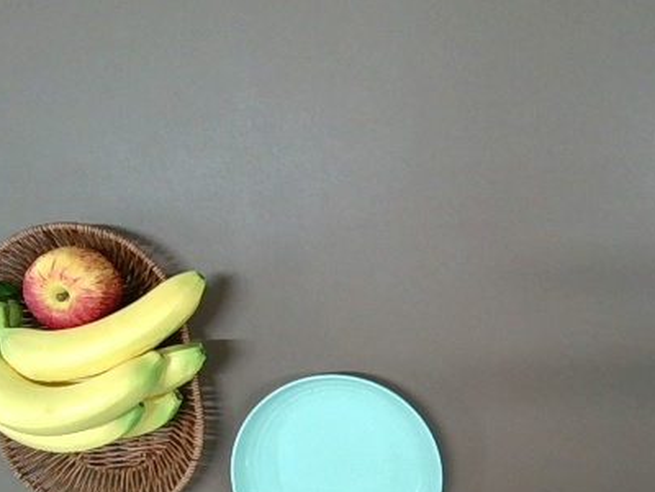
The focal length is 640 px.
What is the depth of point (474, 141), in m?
0.552
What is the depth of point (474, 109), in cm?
54.7
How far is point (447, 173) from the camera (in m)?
0.558
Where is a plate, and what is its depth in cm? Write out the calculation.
Location: (336, 473)
Edge pixels: (231, 474), (442, 474)
Apparent size = 442 - 231 = 211 px
Real size ~ 19.9 cm
Distance from the camera = focal length * real size / apparent size = 640 * 19.9 / 211 = 60.4 cm
